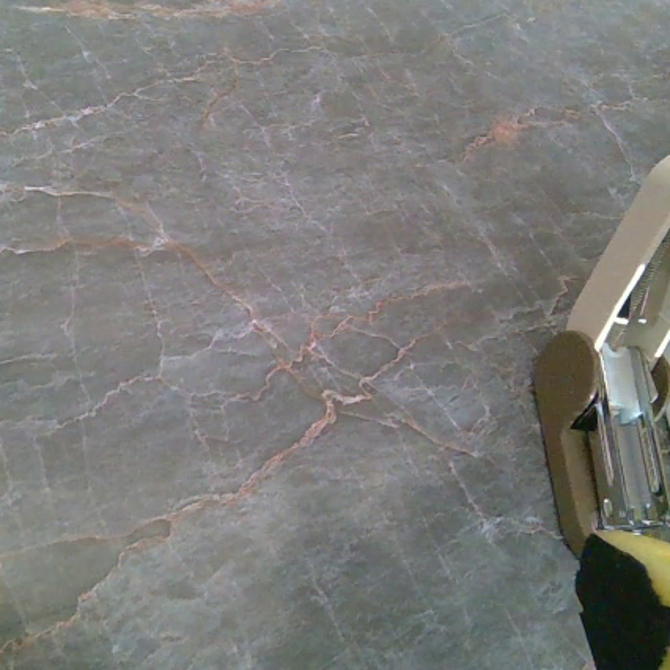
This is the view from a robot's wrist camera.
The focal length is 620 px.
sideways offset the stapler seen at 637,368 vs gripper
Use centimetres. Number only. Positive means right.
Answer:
+10.1
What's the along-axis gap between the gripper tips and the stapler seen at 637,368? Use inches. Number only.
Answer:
3.4
